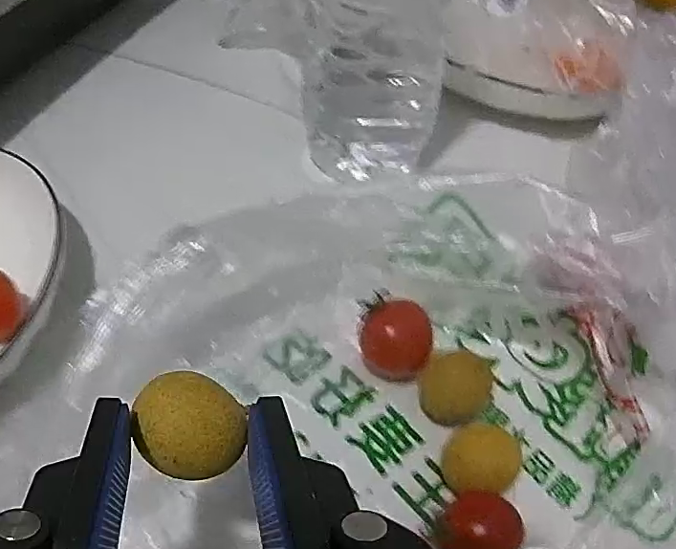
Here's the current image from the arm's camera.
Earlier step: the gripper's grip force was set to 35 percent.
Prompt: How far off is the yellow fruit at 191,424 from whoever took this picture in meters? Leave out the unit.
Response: 0.114

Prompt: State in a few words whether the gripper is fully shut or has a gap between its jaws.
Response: partly open, with a gap

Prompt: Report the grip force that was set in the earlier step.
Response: 35 percent

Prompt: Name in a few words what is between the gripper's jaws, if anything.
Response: a round yellow-brown fruit

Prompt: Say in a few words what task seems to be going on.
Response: picking up and sorting small produce

